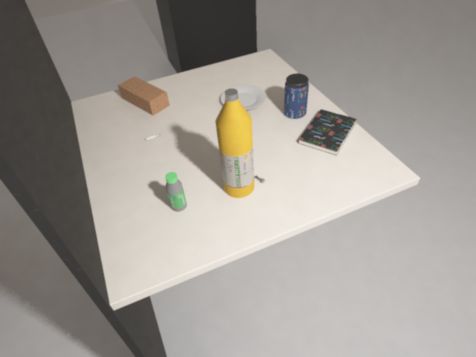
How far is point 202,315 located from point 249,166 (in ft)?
3.457

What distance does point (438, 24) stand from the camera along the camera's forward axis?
3.739 metres

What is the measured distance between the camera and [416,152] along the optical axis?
240.8cm

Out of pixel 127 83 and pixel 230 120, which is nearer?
pixel 230 120

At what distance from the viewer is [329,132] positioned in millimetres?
1149

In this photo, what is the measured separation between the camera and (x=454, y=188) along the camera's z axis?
7.118 feet

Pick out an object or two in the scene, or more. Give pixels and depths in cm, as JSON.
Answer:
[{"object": "plate", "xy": [248, 96], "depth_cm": 134.6}, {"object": "bottle", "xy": [236, 146], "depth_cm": 86.5}]

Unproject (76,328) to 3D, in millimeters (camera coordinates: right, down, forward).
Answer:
(-768, 712, 1704)

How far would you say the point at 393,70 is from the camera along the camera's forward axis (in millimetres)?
3163

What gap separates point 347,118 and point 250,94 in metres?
0.377

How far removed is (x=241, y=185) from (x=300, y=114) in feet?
1.328

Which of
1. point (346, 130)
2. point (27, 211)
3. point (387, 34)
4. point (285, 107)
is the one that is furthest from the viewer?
point (387, 34)

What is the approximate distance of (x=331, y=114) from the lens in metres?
1.217

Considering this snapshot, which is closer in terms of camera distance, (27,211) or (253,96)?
(27,211)

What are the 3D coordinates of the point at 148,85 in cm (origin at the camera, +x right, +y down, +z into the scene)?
(-33.5, -34.9, 134.0)

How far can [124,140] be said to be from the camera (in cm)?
120.8

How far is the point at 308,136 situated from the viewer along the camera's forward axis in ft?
3.747

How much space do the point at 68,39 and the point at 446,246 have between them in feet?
13.728
